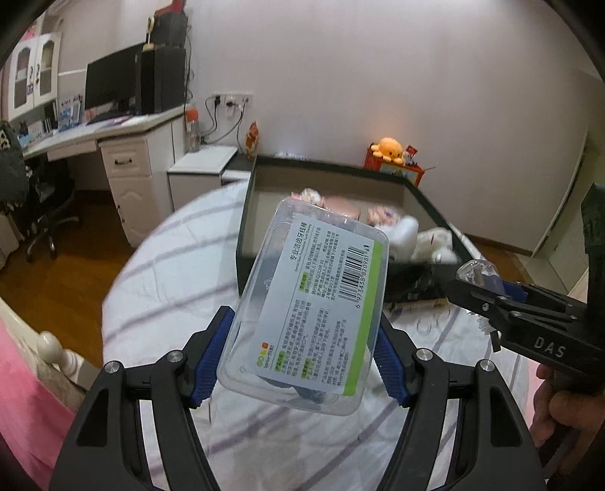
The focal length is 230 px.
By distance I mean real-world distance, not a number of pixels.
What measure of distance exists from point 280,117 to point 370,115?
1.779 feet

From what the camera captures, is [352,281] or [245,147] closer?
[352,281]

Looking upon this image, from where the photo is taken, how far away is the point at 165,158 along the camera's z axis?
981 mm

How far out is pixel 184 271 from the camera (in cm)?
22.7

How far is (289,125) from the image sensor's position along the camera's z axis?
49.27 inches

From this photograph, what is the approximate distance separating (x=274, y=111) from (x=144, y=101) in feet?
2.433

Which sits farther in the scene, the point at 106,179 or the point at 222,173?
the point at 106,179

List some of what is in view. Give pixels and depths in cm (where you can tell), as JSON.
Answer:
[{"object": "monitor", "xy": [114, 91]}, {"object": "green-edged label", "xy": [314, 306], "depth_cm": 9.3}, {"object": "flat yellow-edged tin", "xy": [420, 302], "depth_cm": 23.1}, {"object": "striped white cover", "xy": [166, 272], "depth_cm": 22.1}]

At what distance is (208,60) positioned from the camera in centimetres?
94.2

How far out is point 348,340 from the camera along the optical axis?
0.286 feet

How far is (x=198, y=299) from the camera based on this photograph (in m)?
0.206

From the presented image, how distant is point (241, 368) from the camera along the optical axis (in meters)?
0.077

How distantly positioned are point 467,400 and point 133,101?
1691 millimetres

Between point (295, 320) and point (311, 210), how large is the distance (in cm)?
5.6

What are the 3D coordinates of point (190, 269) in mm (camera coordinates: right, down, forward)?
(-114, 22, 231)

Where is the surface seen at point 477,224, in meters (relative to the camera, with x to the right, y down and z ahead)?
(1.684, -0.223, 1.688)

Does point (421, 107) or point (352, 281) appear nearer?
point (352, 281)

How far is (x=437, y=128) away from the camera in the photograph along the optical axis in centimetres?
119.6
